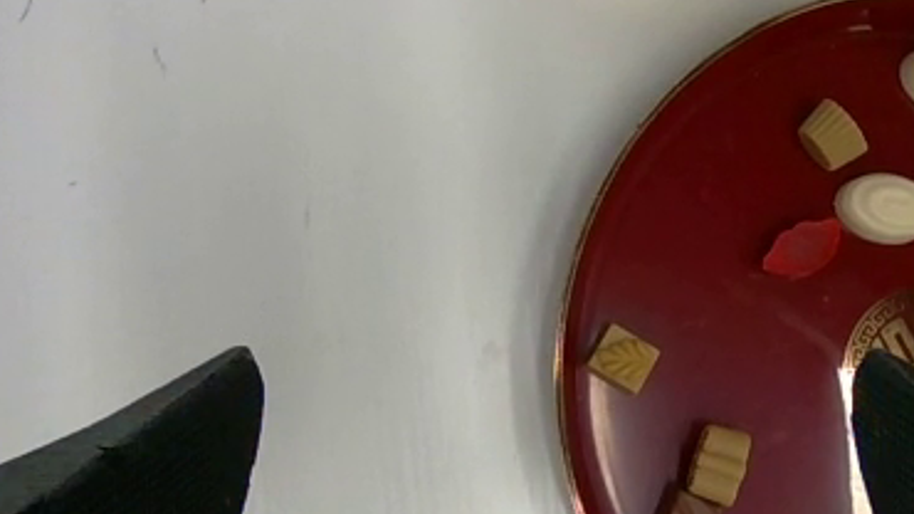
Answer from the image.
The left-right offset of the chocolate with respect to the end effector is 12.2cm to the right.
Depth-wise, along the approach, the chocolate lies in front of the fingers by 17.3cm.
